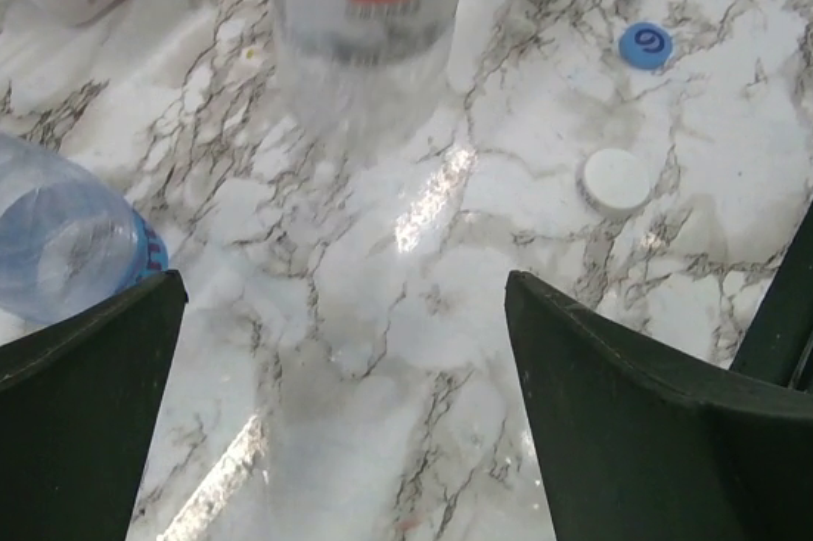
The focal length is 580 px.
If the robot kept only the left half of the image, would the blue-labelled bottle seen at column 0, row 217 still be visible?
yes
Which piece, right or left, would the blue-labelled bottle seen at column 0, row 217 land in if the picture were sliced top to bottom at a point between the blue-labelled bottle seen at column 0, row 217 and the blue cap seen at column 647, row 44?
left
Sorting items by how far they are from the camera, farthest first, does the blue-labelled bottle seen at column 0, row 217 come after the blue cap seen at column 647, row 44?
yes
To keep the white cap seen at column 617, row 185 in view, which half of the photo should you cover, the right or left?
left
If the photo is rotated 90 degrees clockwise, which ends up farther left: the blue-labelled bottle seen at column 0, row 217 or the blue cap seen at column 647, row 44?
the blue-labelled bottle
